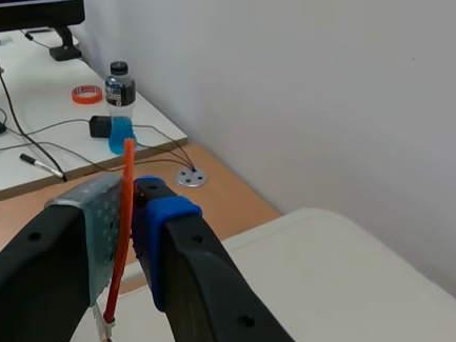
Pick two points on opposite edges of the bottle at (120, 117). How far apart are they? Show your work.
Real span ~ 22.7 cm
Edges: (120, 61), (120, 154)
Span in pixels = 154 - 61 = 93 px
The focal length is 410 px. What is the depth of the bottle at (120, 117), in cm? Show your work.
Depth = focal length * real span / span in pixels = 410 * 22.7 / 93 = 100.1 cm
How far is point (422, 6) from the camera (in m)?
0.51
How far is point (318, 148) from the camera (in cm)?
73.6
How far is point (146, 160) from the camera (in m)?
1.02
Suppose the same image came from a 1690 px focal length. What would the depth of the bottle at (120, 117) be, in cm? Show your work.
Depth = focal length * real span / span in pixels = 1690 * 22.7 / 93 = 412.5 cm
